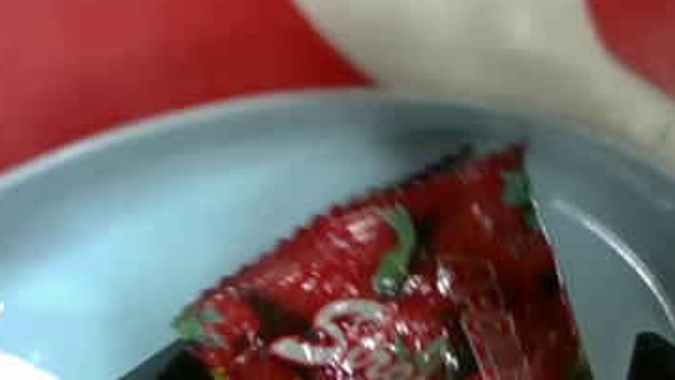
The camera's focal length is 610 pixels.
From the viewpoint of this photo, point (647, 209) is 0.10 m away.
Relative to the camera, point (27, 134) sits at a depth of 0.09 m.
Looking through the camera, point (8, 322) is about 0.10 m away.
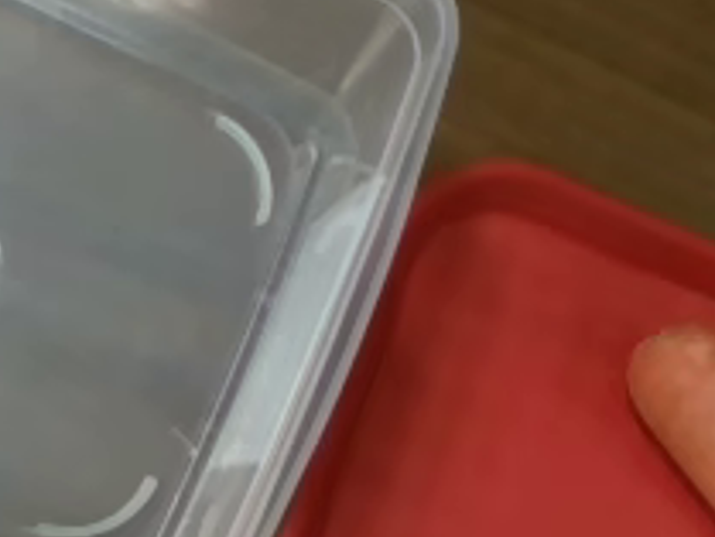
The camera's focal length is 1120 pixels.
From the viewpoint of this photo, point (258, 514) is 0.25 m away.
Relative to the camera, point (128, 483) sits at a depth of 0.34 m.
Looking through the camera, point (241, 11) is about 0.34 m away.
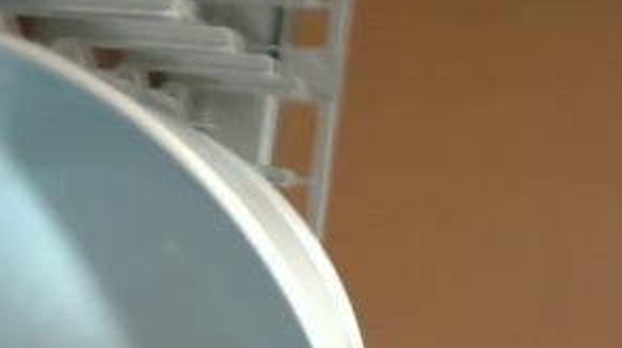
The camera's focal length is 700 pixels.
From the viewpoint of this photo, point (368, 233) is 0.63 m away.
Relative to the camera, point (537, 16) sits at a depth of 0.61 m.
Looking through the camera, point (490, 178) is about 0.61 m away.
